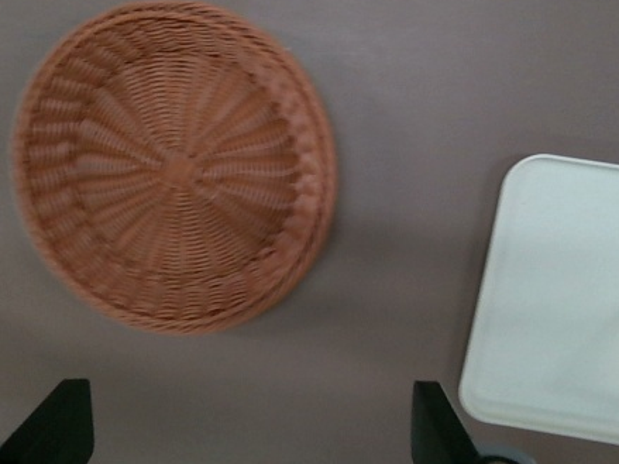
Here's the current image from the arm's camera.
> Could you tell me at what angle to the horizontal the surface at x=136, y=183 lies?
1°
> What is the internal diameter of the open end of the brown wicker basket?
27.4 cm
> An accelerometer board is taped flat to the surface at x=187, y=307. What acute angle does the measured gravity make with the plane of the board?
35°
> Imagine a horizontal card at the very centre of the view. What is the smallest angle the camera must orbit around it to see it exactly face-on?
13°
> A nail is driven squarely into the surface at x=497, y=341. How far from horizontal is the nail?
90°
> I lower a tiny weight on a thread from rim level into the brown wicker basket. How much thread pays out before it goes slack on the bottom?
4.6 cm
